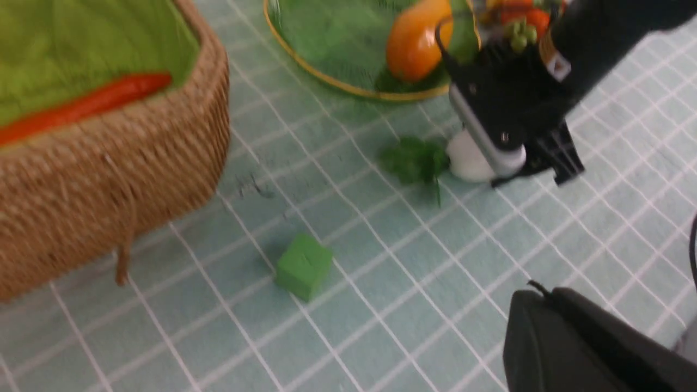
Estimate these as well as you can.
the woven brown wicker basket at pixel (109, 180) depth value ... 13 inches.
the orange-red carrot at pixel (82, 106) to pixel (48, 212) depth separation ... 3 inches.
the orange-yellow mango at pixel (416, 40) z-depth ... 20 inches.
